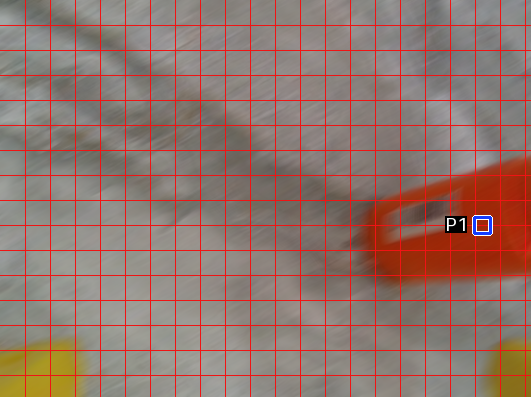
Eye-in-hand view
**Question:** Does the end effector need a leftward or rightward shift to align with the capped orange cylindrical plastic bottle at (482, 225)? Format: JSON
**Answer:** {"value": "right"}

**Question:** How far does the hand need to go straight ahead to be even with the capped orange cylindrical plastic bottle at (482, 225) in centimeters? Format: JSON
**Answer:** {"value_cm": 8.4}

